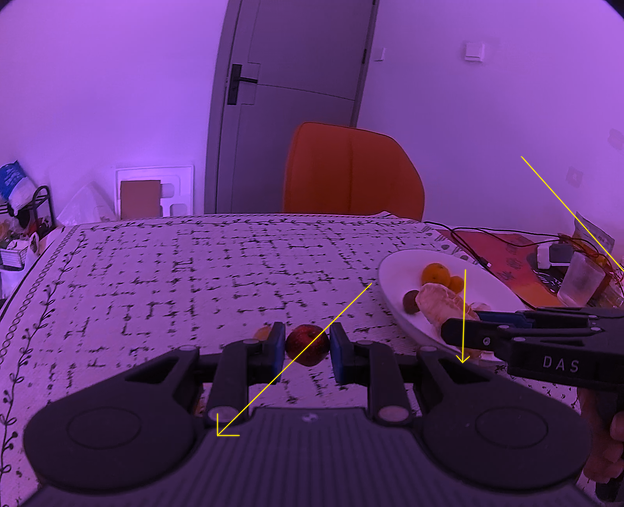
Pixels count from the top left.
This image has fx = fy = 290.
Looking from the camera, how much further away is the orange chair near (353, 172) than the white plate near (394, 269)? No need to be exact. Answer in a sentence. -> Depth-wise, the orange chair near (353, 172) exceeds the white plate near (394, 269) by 485 mm.
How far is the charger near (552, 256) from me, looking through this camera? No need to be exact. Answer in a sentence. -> The image puts the charger near (552, 256) at a depth of 510 mm.
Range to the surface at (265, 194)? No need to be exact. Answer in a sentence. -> In this image, the depth of the surface at (265, 194) is roughly 1696 mm.
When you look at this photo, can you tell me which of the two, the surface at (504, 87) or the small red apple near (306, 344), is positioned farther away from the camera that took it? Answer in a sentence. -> When the surface at (504, 87) and the small red apple near (306, 344) are compared by camera distance, the farther is the surface at (504, 87).
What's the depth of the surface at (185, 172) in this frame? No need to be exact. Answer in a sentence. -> Looking through the camera, the surface at (185, 172) is about 1455 mm away.
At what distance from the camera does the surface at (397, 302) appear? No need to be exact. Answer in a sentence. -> From where the picture was taken, the surface at (397, 302) is about 305 mm away.
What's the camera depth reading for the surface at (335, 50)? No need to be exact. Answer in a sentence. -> The range from the camera to the surface at (335, 50) is 1377 mm.
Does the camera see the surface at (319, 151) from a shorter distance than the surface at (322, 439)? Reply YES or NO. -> NO
